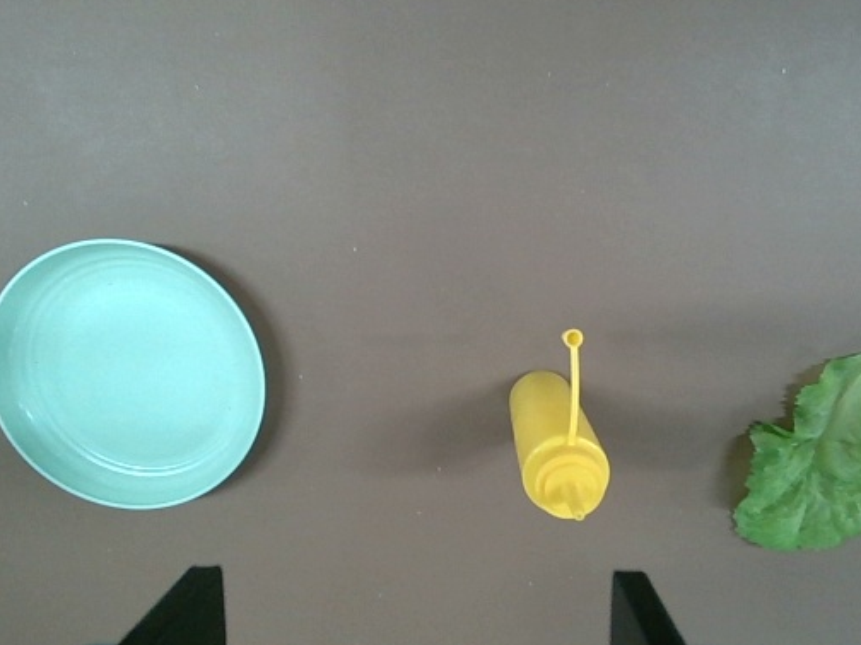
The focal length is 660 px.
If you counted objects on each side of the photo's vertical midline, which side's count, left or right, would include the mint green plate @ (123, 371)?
left
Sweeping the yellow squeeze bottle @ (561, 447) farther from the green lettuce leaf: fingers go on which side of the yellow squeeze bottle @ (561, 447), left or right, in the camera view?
right
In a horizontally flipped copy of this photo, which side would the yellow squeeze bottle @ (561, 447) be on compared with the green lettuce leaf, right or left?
right
